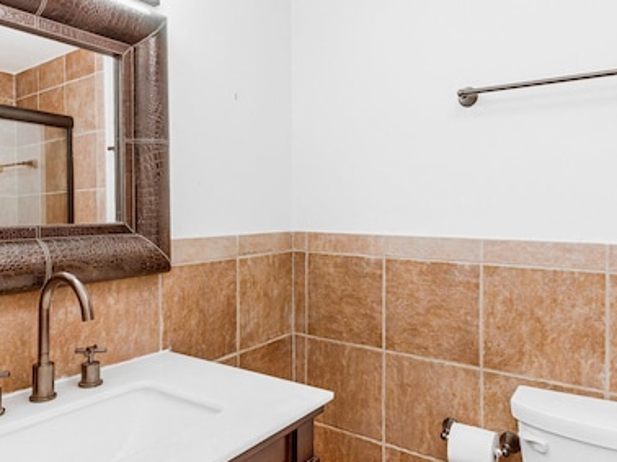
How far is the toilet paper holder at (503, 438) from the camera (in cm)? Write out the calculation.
Edges: (440, 430), (520, 447)
True size: about 22.6 cm
Size in pixels = sqrt((520 - 440)^2 + (447 - 430)^2) = 82 px
Focal length: about 510 px
Depth = focal length * true size / size in pixels = 510 * 22.6 / 82 = 140.6 cm
